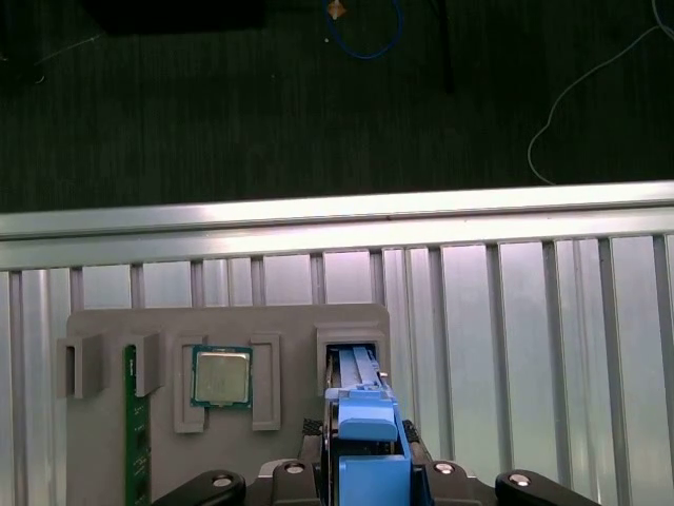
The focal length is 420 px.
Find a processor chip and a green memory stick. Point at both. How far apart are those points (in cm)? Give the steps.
Processor chip: at (221, 369), depth ≈ 25.3 cm
Green memory stick: at (137, 445), depth ≈ 24.8 cm
Gap across the image ≈ 6.7 cm
Depth gap = 25.3 - 24.8 = 0.5 cm
Straight-line distance = √(gap across the image² + depth gap²) = √(6.7² + 0.5²) = 6.7 cm
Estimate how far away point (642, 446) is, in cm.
27.9
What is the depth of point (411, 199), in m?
0.281
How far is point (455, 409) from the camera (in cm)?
27.6
